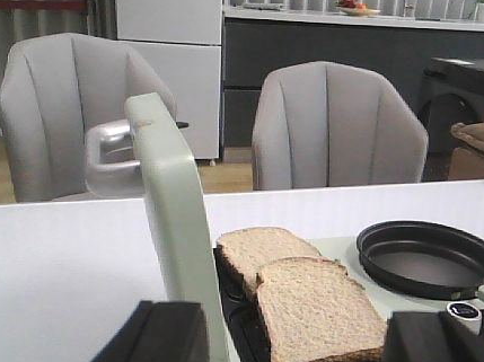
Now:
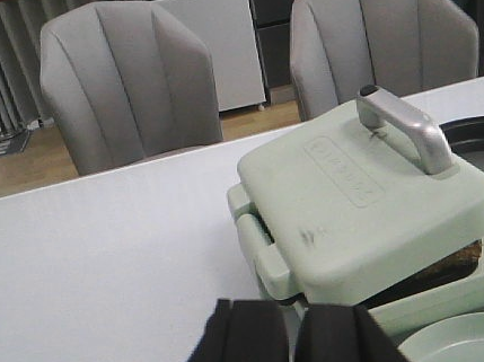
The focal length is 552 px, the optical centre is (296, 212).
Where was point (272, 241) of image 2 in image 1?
hidden
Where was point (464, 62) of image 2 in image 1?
[411, 165]
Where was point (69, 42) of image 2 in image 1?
[37, 65]
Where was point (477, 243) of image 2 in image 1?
hidden
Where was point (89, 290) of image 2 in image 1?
[15, 322]
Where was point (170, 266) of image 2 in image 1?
[104, 311]
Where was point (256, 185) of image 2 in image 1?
hidden
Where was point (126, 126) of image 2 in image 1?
[76, 158]
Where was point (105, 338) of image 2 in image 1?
out of view
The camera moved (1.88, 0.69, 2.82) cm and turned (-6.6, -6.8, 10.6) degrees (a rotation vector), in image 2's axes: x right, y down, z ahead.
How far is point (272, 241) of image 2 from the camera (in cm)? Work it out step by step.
Match in image 1: hidden, so can't triangulate
Depth by eye ≈ 48.0 cm
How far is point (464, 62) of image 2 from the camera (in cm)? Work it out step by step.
Match in image 1: (411, 165)
Lens distortion: small
With the camera's turn undone = (411, 165) rotated by (6.6, 6.8, -10.6) degrees = (467, 70)
Parallax in y = 70 - 62 = 8 px, too small to triangulate
Depth by eye ≈ 136.5 cm
